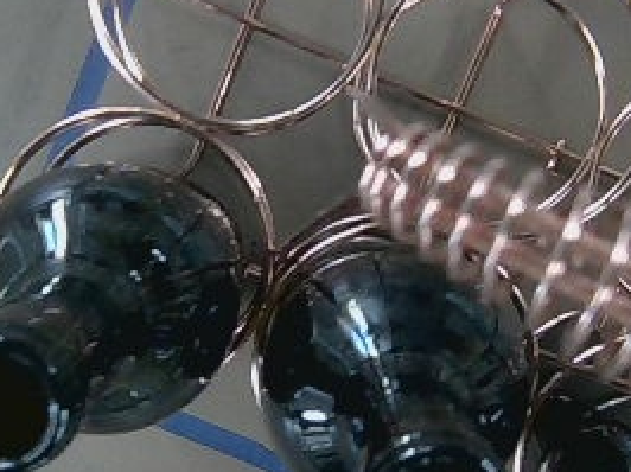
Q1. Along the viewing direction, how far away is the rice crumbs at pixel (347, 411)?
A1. I can't spot any rice crumbs.

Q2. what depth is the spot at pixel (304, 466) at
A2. 0.285 m.

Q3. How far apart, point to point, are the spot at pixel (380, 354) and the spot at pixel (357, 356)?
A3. 0.007 m.

